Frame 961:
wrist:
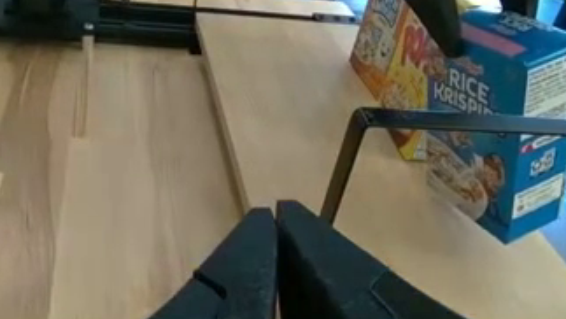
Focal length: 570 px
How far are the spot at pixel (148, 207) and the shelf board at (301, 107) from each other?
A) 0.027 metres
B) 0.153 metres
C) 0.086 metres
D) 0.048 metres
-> B)
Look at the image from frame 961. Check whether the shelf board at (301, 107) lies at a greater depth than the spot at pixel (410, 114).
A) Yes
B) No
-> A)
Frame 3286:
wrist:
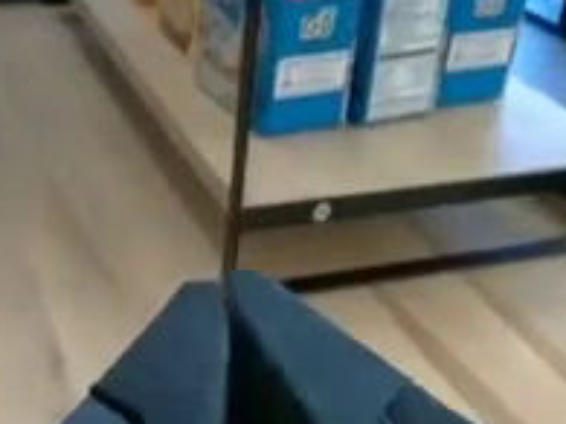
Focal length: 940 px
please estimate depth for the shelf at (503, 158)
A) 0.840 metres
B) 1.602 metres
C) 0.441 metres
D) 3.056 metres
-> C)
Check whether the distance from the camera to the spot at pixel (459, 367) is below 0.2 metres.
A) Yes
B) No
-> B)
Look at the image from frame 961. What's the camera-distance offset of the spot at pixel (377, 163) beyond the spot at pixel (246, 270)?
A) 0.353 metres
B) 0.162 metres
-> A)
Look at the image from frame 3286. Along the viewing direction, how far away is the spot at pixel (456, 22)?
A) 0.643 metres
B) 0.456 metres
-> B)
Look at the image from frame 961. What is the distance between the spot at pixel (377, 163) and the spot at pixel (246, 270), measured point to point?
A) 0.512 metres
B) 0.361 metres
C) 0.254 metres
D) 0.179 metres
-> B)
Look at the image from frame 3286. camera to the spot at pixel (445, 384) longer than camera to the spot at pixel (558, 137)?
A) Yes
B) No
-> B)
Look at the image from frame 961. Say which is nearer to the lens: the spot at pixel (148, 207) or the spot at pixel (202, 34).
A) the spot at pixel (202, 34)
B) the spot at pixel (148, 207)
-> B)
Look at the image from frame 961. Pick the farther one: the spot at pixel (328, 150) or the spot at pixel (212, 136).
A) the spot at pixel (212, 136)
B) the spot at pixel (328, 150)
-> A)
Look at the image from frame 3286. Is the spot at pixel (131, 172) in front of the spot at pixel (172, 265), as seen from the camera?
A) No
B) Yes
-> A)
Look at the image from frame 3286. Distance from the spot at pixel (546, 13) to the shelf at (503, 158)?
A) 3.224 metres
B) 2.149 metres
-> A)
